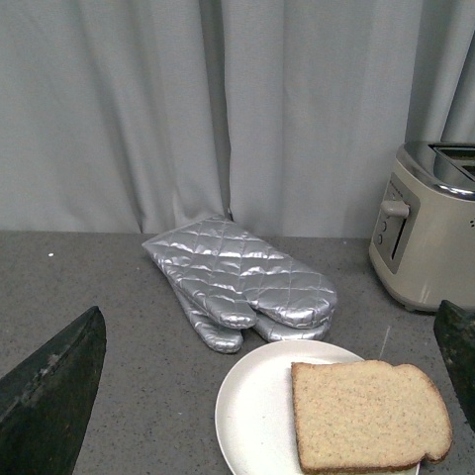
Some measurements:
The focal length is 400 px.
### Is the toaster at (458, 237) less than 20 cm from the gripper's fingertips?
No.

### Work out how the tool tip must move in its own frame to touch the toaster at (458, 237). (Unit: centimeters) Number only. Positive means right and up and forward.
25.0, -14.8, 30.7

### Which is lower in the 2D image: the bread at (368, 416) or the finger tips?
The bread at (368, 416).

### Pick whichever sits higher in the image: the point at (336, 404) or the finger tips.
The finger tips.

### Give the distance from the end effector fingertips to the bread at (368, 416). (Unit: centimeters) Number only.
32.7

